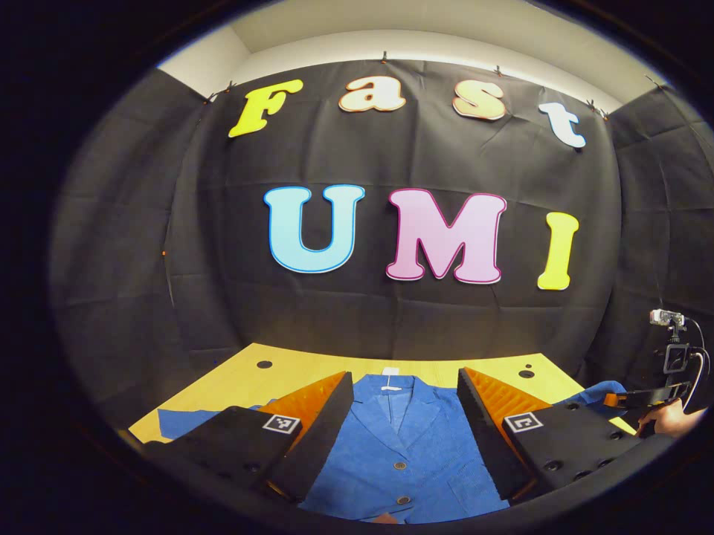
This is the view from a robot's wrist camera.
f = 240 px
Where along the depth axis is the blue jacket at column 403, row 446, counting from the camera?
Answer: 340 millimetres, roughly.
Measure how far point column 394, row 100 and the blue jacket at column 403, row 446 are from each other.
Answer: approx 1129 millimetres
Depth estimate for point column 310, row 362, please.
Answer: The depth is 748 millimetres.
